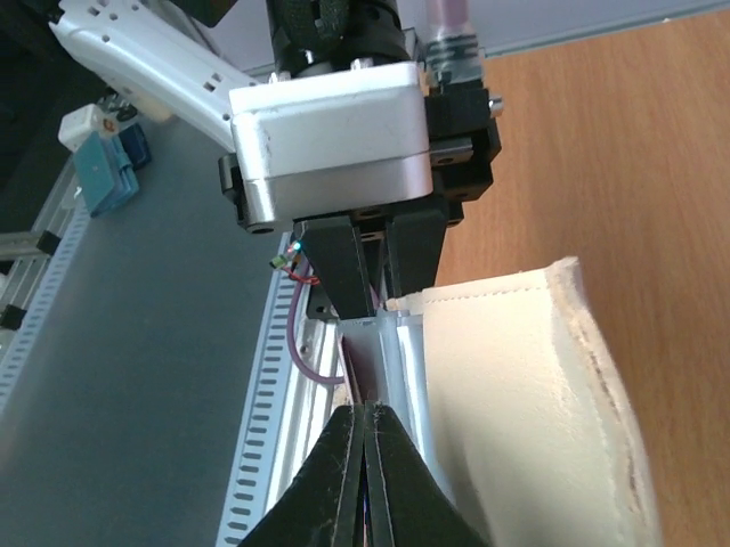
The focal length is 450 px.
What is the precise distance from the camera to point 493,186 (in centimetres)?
44.2

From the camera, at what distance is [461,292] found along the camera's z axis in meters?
0.10

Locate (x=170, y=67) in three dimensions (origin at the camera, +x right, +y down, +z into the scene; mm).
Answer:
(-147, -156, 342)

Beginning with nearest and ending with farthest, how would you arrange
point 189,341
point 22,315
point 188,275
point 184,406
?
point 184,406, point 189,341, point 188,275, point 22,315

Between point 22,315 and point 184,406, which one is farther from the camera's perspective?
point 22,315

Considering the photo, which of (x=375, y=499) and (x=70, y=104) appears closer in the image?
(x=375, y=499)

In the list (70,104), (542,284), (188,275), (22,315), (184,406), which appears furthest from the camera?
(70,104)

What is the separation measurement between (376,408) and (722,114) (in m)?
0.47

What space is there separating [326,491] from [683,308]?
368 mm

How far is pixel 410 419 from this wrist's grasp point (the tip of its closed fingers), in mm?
33

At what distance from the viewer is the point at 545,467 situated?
0.262ft

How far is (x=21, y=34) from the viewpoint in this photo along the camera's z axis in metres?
0.34

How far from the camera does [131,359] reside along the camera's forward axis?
0.50m

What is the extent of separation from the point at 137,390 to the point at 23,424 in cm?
16.1

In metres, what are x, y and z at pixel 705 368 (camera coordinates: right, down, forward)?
(0.242, 0.069, 0.312)

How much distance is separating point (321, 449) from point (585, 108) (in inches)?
18.91

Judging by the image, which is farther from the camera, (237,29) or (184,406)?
(237,29)

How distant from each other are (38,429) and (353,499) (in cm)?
58.5

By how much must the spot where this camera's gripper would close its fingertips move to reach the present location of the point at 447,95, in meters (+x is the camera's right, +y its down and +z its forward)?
(0.018, -0.073, 0.004)

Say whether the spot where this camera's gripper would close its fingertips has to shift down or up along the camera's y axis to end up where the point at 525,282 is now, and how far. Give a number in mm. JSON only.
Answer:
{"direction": "up", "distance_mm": 32}

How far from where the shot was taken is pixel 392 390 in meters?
0.13

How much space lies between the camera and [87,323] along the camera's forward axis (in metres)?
0.55

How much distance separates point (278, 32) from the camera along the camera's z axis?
0.18 meters

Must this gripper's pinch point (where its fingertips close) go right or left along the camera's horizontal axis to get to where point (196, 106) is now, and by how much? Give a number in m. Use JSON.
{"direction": "left", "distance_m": 0.128}

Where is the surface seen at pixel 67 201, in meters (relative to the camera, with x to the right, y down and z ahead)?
(-0.458, -0.108, 0.693)

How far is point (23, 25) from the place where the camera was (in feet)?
1.10

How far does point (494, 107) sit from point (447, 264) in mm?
320
